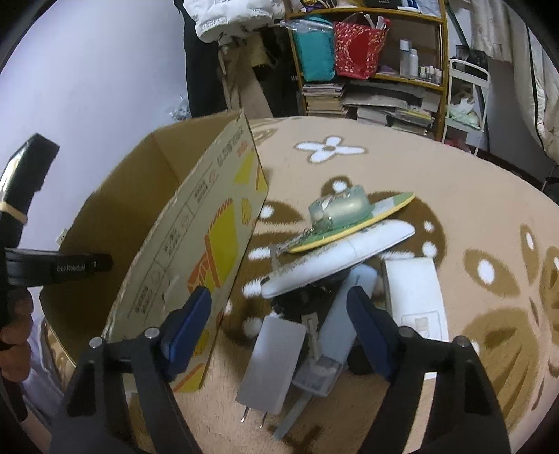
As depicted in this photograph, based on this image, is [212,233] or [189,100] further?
[189,100]

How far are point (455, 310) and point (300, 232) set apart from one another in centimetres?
17.4

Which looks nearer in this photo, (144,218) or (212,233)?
(212,233)

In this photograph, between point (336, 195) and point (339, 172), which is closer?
point (336, 195)

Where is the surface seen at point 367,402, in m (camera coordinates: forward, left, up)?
(0.112, -0.065, -0.127)

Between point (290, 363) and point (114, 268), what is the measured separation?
0.717 ft

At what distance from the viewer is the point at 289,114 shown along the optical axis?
102.7 cm

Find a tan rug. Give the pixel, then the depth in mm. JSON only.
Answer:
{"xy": [436, 182], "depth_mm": 229}

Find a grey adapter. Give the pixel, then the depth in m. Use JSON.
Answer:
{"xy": [273, 366], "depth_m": 0.110}

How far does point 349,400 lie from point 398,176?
0.257m

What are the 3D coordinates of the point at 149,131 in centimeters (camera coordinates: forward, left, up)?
(88.4, 67.9, 51.7)

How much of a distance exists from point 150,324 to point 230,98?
1073 mm

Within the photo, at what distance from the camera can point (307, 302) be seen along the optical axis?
0.163m

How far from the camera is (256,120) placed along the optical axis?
50.8cm

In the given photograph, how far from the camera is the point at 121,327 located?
0.078 m

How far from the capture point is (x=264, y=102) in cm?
92.0

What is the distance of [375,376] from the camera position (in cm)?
12.4

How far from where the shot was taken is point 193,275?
5.49 inches

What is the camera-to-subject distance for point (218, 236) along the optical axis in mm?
168
